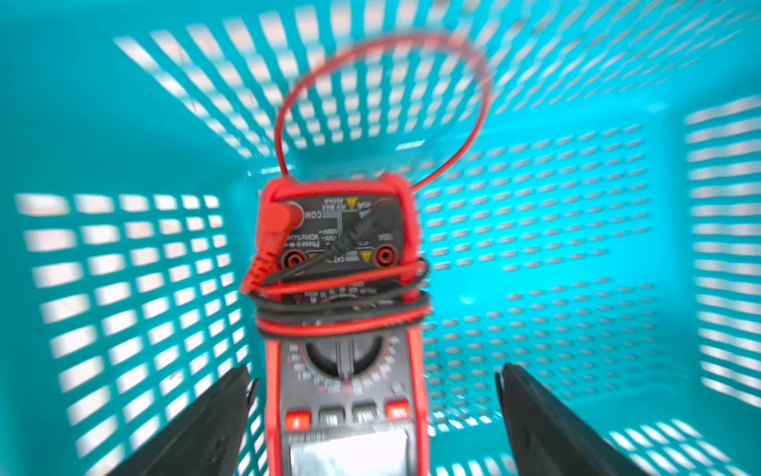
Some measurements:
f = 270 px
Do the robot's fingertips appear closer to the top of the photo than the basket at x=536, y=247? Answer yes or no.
No.
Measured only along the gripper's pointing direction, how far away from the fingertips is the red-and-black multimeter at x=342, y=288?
Ignoring sideways offset, the red-and-black multimeter at x=342, y=288 is ahead of the fingertips along the approach axis by 2.8 cm.
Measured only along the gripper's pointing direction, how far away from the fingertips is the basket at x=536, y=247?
Ignoring sideways offset, the basket at x=536, y=247 is ahead of the fingertips along the approach axis by 9.4 cm.
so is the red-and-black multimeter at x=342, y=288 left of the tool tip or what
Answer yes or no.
yes
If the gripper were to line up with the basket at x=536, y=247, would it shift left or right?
Relative to the gripper, the basket at x=536, y=247 is on the right.
